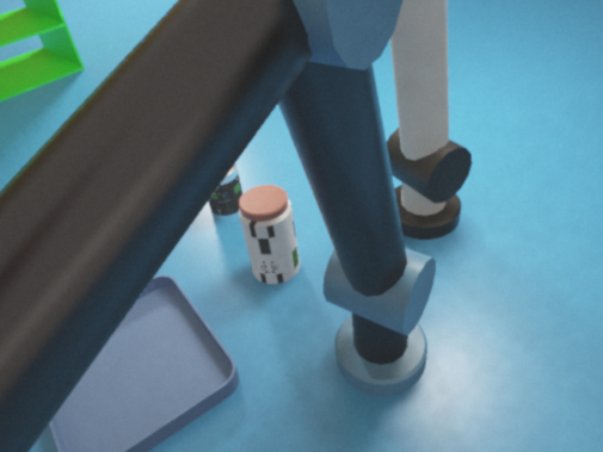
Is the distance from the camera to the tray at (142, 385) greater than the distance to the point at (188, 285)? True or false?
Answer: false
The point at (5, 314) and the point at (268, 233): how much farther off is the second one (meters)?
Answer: around 0.550 m
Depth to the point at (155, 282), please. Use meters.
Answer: around 0.807 m
